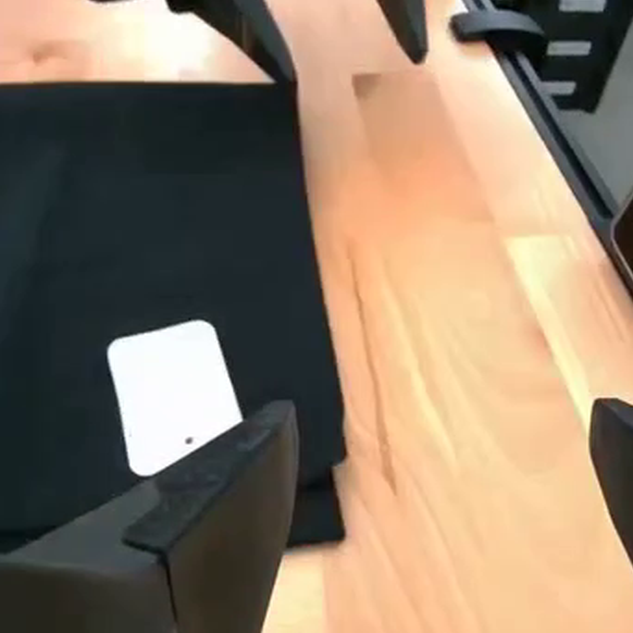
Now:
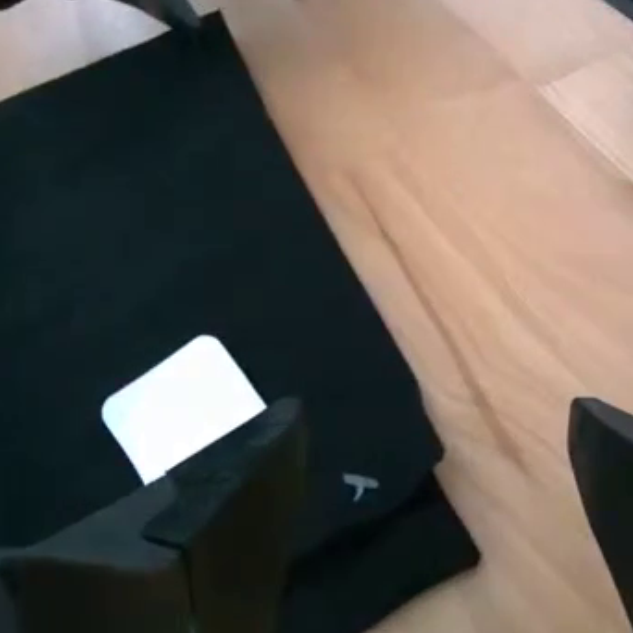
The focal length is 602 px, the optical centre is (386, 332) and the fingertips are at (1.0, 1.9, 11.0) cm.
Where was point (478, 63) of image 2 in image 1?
[469, 200]
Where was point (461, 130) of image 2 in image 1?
[439, 242]
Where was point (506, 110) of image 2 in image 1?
[476, 242]
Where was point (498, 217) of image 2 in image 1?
[441, 315]
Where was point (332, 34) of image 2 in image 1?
[374, 134]
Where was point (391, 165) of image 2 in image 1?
[380, 249]
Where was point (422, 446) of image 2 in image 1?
[331, 450]
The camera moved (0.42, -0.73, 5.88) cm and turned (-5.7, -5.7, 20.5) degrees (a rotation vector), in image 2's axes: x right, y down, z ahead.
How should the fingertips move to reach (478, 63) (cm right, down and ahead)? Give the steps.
Same point in image 1: (469, 200)
Lens distortion: small
Corrected for the turn = (469, 200) rotated by (5.7, 5.7, -20.5) degrees = (468, 102)
Parallax in y = 102 - 63 = 39 px
Pixels from centre = 102 - 332 = -230 px
Depth = (focal length * move down - pixels from centre * move ahead) / parallax = (602 * (-0.73) - (-230) * 5.88) / 39 = (-439.46 - (-1352.4)) / 39 = 912.94 / 39 = 23.4 cm
Right of the camera = (x - centre x) * depth / focal length = (478 - 386) * 23.4 / 602 = 3.6 cm
Down from the camera = (y - centre y) * depth / focal length = (63 - 332) * 23.4 / 602 = -10.5 cm
Offset = (right, down, depth) - fingertips = (3.6, -10.5, 23.4) - (1.0, 1.9, 11.0) = (2.6, -12.4, 12.4) cm
Is that point where the fingertips would close? no
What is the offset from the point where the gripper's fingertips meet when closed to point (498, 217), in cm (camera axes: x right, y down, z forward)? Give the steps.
Same point in image 1: (441, 315)
Lens distortion: small, but the shift is too small to rely on once the turn is undone
Estimated depth: about 18.5 cm
Right of the camera = (x - centre x) * depth / focal length = (498 - 386) * 18.5 / 602 = 3.4 cm
Down from the camera = (y - centre y) * depth / focal length = (217 - 332) * 18.5 / 602 = -3.5 cm
Offset = (right, down, depth) - fingertips = (3.4, -3.5, 18.5) - (1.0, 1.9, 11.0) = (2.4, -5.4, 7.5) cm
Is that point where the fingertips would close? no
